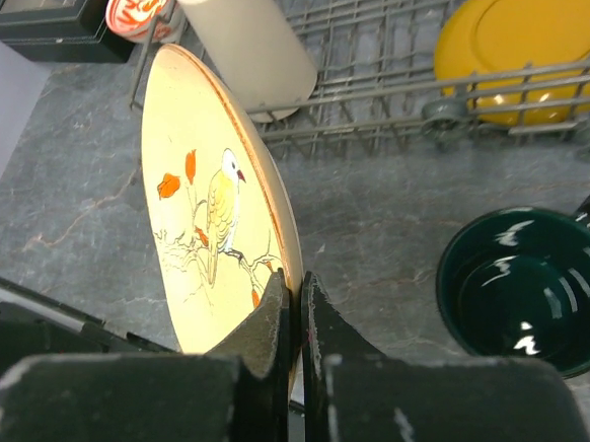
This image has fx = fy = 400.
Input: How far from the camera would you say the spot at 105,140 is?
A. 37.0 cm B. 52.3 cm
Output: B
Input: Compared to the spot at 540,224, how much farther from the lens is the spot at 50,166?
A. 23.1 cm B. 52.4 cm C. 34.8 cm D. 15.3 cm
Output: C
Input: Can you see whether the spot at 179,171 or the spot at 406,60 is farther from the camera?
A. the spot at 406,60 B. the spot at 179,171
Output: A
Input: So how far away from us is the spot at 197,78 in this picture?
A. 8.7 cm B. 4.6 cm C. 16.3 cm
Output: C
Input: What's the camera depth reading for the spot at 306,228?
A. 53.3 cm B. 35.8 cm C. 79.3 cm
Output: B
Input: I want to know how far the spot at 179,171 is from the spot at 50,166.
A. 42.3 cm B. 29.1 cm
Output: A
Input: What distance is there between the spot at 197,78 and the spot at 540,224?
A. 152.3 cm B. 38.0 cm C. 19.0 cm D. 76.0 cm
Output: C
